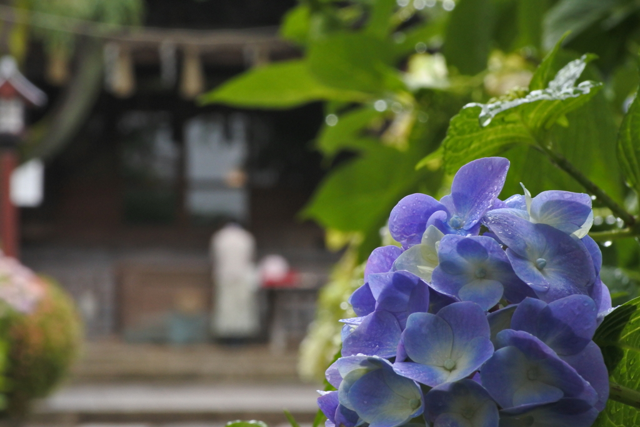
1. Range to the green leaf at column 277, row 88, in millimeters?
797 mm
